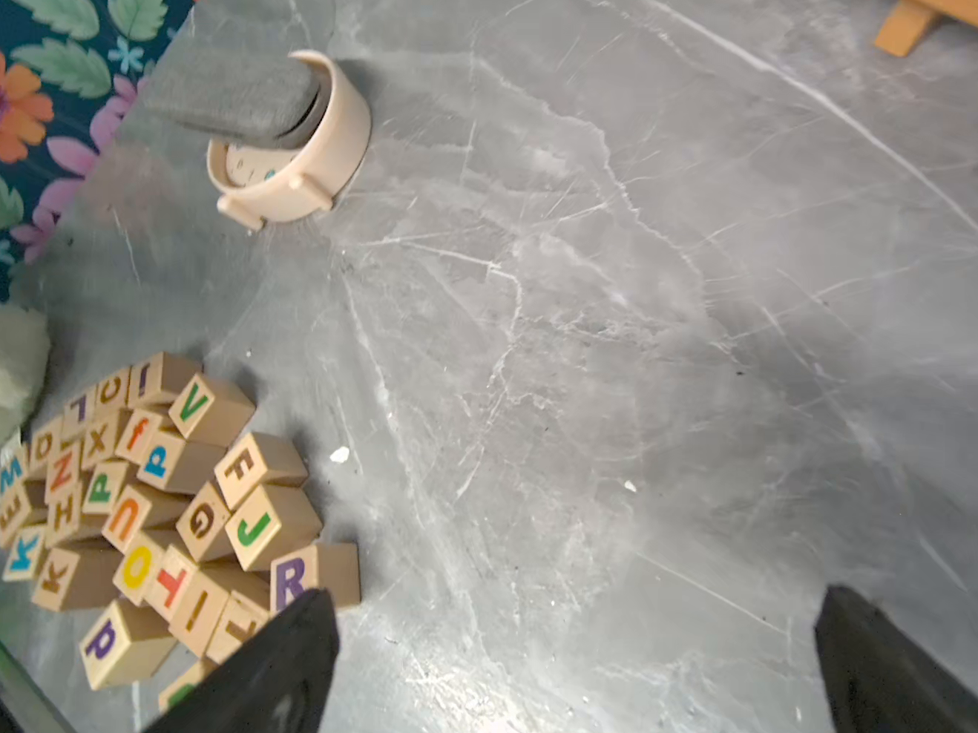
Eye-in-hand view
[request] Which way should someone move the wooden block near [126, 645] so it appears centred left-to-right in the photo, with the camera unchanged?
[A] left
[B] right
[reply] B
[request] Moving 5 cm along the pointing direction, do the gripper's fingertips overshoot the wooden block near [126, 645]?
[A] No
[B] Yes
[reply] A
